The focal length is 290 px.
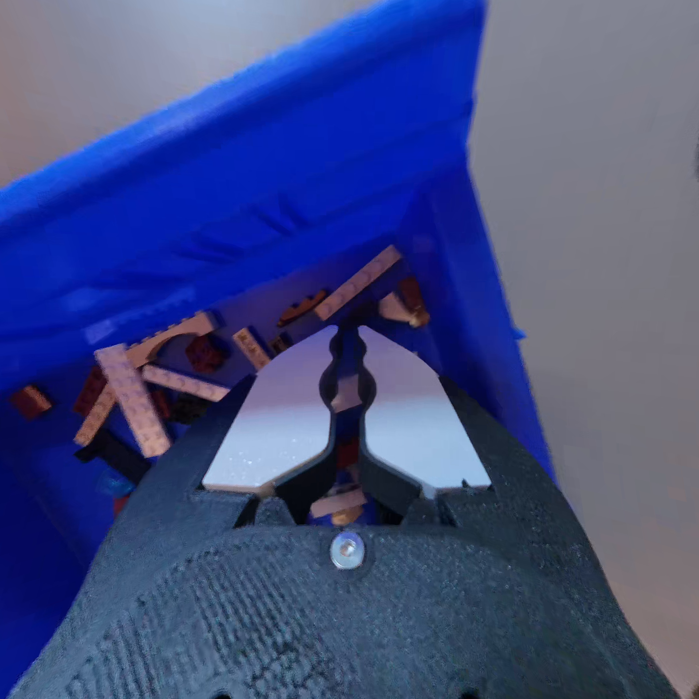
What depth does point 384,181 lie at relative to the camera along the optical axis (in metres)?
0.081

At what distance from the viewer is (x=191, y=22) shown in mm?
124

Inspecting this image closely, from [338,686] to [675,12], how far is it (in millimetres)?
233

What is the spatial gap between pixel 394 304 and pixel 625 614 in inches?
9.67

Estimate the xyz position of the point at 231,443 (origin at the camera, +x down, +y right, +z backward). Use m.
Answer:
(0.023, -0.029, -0.073)

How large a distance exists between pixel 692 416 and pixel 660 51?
16.8cm

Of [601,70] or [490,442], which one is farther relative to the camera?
[601,70]

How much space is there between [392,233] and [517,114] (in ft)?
0.234

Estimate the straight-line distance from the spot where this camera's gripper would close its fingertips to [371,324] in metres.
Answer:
0.013

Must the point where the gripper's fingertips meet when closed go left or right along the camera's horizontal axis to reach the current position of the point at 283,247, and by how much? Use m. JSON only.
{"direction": "left", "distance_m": 0.023}

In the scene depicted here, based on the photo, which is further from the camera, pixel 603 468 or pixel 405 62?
pixel 603 468

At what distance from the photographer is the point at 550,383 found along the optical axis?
6.02 inches

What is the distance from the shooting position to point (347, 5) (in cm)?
12.0

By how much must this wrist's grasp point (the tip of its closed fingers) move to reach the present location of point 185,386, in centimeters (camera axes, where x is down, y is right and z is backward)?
(2.9, -8.7, -1.2)

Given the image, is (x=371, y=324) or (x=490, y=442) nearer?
(x=490, y=442)

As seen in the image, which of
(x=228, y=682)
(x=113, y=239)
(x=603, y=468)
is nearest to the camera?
(x=228, y=682)

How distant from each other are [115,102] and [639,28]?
0.223 meters

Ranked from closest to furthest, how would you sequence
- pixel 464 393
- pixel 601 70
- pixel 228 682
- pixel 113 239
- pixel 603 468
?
pixel 228 682, pixel 113 239, pixel 464 393, pixel 601 70, pixel 603 468

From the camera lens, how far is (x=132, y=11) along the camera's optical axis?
12.4cm

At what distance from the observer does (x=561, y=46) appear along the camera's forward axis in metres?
0.120

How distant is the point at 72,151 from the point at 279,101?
0.532 ft

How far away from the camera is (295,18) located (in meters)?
0.122

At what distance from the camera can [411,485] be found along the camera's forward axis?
0.065m

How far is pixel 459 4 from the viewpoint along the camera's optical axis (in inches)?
1.55

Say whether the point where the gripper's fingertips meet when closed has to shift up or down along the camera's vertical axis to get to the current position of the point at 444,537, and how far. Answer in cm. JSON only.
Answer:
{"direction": "down", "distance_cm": 4.2}

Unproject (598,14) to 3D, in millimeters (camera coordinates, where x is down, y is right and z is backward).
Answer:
(-134, 100, -117)

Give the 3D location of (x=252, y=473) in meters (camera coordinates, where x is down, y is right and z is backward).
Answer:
(0.028, -0.022, -0.066)
